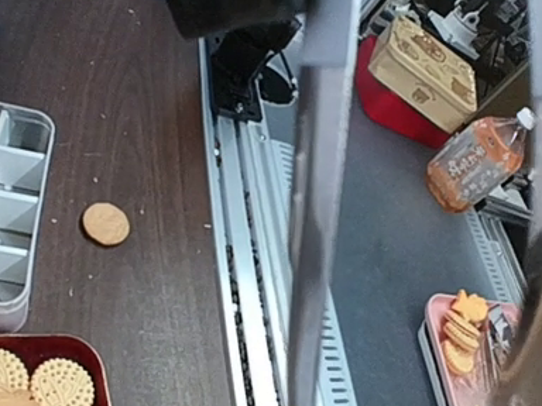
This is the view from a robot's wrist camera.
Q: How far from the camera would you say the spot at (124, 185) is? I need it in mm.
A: 447
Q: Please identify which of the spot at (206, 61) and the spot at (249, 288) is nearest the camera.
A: spot at (249, 288)
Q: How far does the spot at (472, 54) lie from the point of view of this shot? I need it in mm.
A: 1320
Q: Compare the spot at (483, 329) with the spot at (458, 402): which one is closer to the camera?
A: spot at (458, 402)
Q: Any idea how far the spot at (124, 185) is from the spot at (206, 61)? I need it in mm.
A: 268
